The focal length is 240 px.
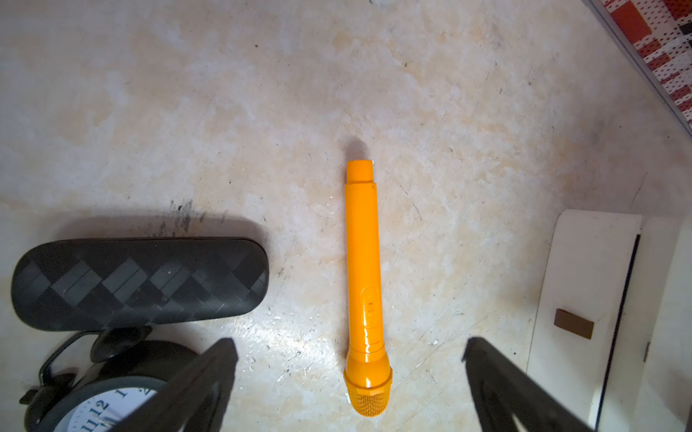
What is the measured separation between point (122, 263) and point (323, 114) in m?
0.19

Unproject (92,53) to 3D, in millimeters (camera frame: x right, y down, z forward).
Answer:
(-191, -112, 180)

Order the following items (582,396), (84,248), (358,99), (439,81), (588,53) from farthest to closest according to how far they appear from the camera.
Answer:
(588,53) > (582,396) > (439,81) > (358,99) > (84,248)

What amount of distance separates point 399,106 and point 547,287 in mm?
313

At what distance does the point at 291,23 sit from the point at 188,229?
0.19m

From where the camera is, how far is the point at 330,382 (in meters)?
0.27

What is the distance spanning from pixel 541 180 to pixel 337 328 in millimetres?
318

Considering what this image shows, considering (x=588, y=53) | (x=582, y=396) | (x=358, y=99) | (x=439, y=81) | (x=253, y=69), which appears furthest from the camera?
(x=588, y=53)

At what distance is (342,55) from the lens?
0.765 ft

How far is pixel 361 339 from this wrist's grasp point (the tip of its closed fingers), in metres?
0.15

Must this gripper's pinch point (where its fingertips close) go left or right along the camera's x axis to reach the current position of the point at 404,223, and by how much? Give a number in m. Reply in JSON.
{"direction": "right", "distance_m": 0.061}

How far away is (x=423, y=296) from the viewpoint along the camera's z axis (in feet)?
0.95

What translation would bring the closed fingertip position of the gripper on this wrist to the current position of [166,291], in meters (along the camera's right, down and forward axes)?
(-0.134, 0.003, 0.082)

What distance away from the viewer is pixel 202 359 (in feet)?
0.26

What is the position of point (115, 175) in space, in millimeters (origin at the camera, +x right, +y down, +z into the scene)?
(-185, -28, 192)

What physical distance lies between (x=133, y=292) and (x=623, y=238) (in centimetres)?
47.4

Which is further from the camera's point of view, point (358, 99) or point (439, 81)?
point (439, 81)

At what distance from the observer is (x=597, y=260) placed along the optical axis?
0.29m

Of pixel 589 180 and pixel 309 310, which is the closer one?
pixel 309 310

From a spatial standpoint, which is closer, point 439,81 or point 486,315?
point 439,81

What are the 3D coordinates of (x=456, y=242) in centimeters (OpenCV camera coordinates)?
(12.9, 3.3, 29.4)

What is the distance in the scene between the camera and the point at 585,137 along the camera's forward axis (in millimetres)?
341

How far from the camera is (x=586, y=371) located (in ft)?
0.95

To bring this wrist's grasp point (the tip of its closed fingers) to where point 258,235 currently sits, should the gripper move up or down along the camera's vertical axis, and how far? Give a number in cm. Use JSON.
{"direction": "up", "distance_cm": 3.1}

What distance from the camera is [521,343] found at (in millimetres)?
345

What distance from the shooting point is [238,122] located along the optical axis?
213mm

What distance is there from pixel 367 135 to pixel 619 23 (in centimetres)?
45.4
